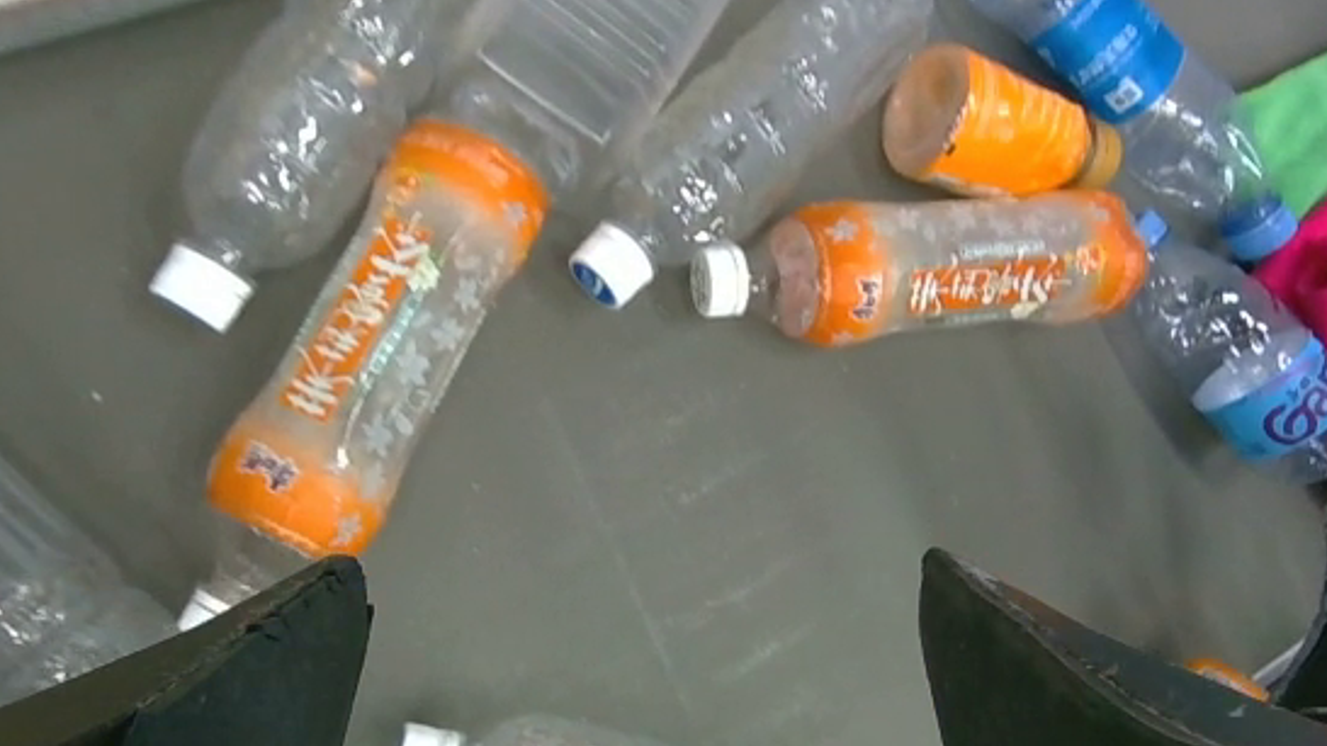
Input: Test: the orange-labelled bottle seen at (844, 273) width greater than 3.6 centimetres?
Output: Yes.
Input: In the actual world, the blue-capped bottle seen at (1255, 370) is how far from the orange-labelled bottle seen at (844, 273), in centimeters? Round it. Write numbers in words.
Output: Twenty-four centimetres.
Input: Out of the blue-capped bottle seen at (1255, 370) and the orange-labelled bottle seen at (844, 273), which one is the farther away?
Output: The blue-capped bottle.
